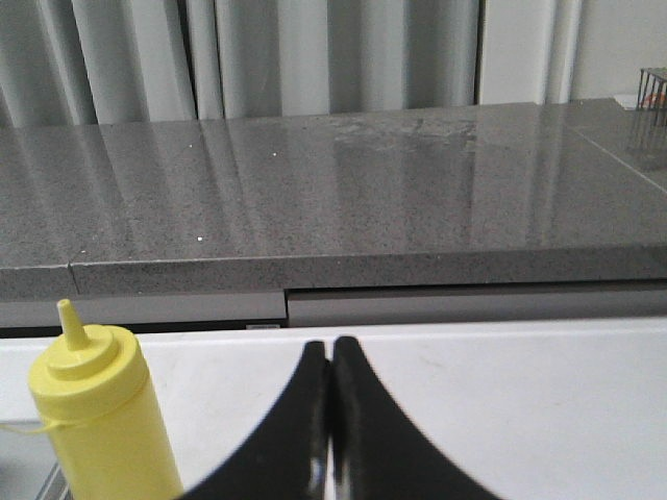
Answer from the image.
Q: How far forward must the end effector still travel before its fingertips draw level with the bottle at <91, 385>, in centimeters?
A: 13.3
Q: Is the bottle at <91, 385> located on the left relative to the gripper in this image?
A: yes
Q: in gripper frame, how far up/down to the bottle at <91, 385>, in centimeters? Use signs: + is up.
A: -10.0
